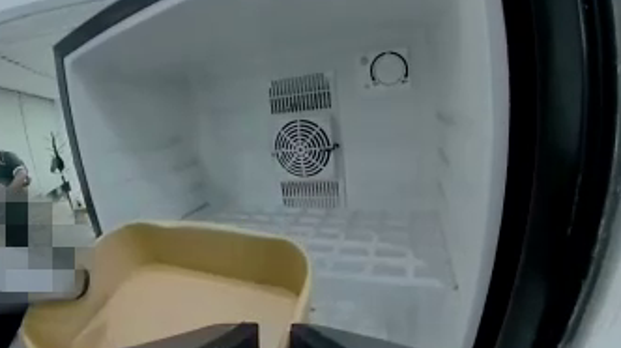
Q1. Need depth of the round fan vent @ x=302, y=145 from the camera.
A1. approximately 377mm

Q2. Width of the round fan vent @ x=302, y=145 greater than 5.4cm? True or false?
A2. true

